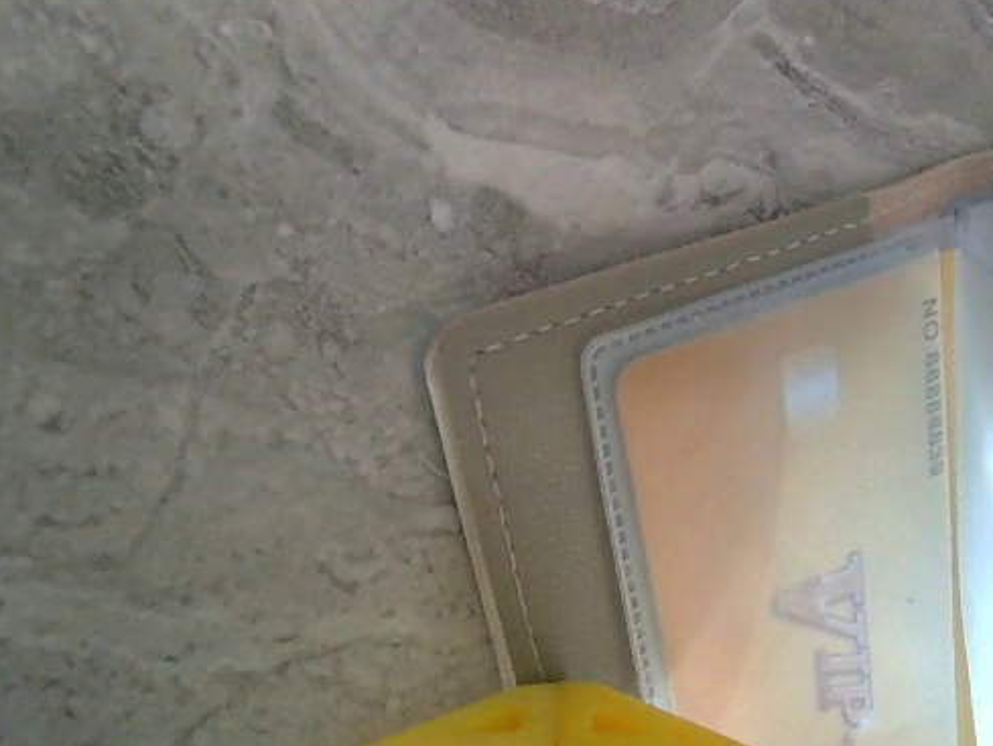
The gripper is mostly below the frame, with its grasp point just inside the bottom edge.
How much more forward travel do the fingers need to be level with the yellow-orange credit card at (756, 529)?
Answer:
1.6 cm
In the camera on the hand, the yellow-orange credit card at (756, 529) is how much up or down from the gripper center line?
Answer:
1.7 cm up
Left or right: which way must the jaws travel to line up with the yellow-orange credit card at (756, 529)?
Answer:
right
